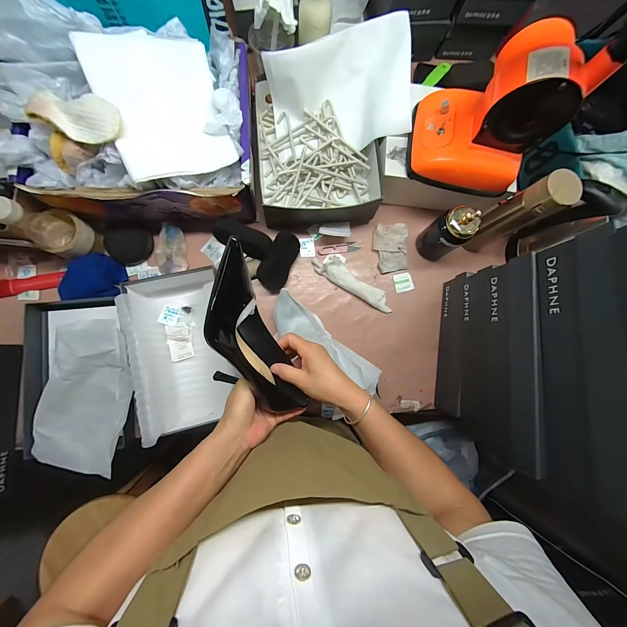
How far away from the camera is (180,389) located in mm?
570

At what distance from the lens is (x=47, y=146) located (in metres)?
0.452

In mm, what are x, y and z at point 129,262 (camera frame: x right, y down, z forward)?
(-411, -115, 604)

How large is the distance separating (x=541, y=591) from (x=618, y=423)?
7.02 inches

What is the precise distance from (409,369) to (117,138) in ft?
2.345

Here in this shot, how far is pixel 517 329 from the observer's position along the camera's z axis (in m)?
0.384

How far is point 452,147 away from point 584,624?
24.51 inches

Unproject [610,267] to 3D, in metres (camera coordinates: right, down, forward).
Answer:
(0.300, -0.046, 0.273)

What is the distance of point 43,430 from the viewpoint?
500 mm

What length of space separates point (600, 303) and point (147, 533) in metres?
0.523

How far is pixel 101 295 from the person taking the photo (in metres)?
0.594

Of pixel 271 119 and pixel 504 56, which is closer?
pixel 504 56

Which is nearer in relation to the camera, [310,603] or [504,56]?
[310,603]

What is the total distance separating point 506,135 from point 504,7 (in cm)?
42.4

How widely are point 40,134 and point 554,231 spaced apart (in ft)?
3.293

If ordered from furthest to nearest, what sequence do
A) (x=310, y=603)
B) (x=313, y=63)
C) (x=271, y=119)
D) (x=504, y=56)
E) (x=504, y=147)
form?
(x=271, y=119) > (x=313, y=63) > (x=504, y=147) > (x=504, y=56) > (x=310, y=603)

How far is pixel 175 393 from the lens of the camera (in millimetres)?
560

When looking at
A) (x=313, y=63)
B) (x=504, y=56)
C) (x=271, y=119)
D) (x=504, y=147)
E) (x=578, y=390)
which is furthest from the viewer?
(x=271, y=119)

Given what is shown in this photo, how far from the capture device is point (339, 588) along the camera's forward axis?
0.186 metres

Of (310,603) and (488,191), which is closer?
(310,603)

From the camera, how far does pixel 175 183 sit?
0.479 m

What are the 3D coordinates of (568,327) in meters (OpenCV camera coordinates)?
(0.302, 0.017, 0.321)

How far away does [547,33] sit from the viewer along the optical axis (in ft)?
1.280
